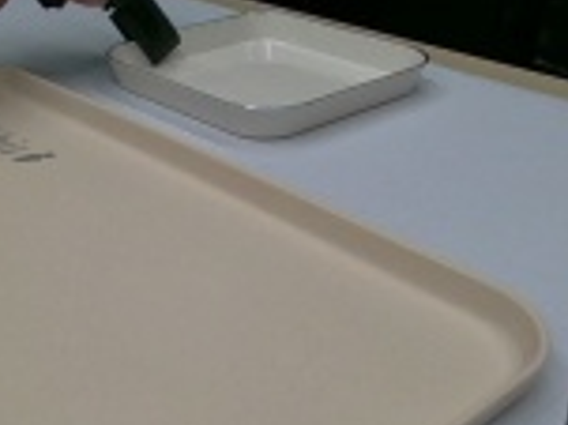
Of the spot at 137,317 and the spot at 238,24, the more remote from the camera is the spot at 238,24.
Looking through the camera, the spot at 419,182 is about 15.5in away.
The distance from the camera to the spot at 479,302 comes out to 11.3in.
